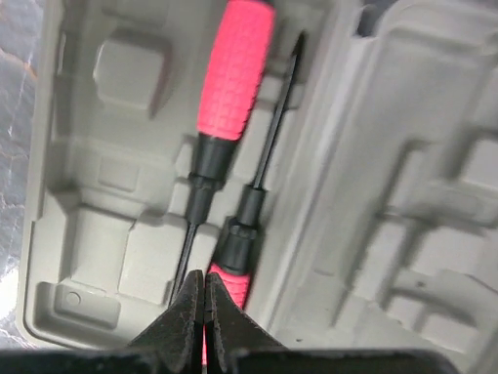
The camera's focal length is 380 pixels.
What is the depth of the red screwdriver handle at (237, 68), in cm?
15.5
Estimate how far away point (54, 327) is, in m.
0.213
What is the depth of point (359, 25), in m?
0.160
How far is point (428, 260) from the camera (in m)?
0.175
